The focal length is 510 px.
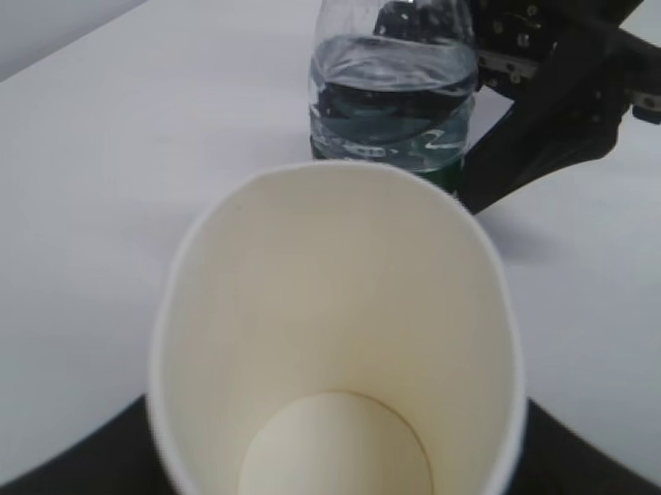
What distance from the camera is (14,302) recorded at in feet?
0.821

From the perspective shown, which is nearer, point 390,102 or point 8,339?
point 390,102

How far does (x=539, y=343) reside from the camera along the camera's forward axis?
217mm

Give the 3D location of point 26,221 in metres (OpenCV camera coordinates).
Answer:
(-0.178, -0.005, 0.300)

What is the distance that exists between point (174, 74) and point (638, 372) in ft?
1.369

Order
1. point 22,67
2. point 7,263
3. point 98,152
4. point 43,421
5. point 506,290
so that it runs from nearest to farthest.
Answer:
point 43,421, point 506,290, point 7,263, point 98,152, point 22,67

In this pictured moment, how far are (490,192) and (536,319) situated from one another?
0.063 m

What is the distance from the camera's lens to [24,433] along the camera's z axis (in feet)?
0.644

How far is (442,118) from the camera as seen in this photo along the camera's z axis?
17.8 cm

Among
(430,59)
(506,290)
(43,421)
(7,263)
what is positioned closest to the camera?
(430,59)

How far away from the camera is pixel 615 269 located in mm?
247

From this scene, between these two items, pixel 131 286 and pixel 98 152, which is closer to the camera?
pixel 131 286

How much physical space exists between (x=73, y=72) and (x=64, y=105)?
7.3 cm

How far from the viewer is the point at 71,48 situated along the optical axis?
1.726ft

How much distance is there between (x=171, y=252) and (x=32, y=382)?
8.8 cm

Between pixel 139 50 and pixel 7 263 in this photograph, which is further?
pixel 139 50

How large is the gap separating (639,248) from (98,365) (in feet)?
0.861

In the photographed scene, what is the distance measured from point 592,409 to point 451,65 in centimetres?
13.8

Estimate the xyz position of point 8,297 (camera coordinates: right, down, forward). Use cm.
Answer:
(-15.9, 3.3, 25.4)

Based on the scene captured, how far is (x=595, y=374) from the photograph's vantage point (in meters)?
0.204

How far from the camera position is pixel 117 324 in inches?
9.30

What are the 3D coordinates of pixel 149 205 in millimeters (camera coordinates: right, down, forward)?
(-109, -15, 307)

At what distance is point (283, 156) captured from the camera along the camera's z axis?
0.343 meters
